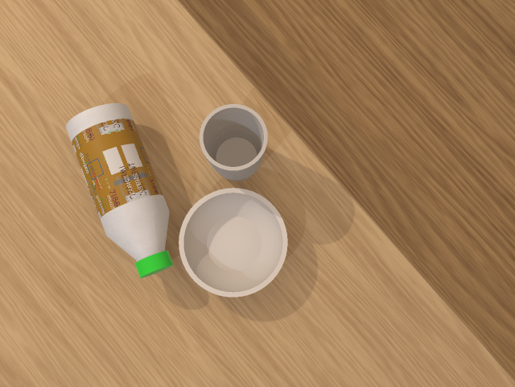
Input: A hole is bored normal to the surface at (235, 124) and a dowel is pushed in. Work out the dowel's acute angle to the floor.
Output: 4°
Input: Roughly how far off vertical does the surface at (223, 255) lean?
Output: 90°
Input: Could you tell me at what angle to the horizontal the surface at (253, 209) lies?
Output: 47°
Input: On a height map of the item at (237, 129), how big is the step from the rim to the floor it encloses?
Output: 7.6 cm
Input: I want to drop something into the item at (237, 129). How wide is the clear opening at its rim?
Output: 4.8 cm
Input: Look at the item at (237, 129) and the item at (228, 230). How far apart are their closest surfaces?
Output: 0.8 cm
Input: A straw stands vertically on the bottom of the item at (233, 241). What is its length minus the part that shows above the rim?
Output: 2.2 cm
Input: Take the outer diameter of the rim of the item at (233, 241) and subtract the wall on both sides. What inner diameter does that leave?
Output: 8.5 cm
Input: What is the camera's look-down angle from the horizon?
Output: 81°
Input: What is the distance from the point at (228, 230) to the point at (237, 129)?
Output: 9.1 cm
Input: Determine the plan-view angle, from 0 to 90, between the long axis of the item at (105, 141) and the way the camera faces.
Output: 24°
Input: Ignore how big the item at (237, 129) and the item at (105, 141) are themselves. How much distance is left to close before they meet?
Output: 4.9 cm
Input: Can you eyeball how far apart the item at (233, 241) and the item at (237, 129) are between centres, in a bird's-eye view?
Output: 7.9 cm
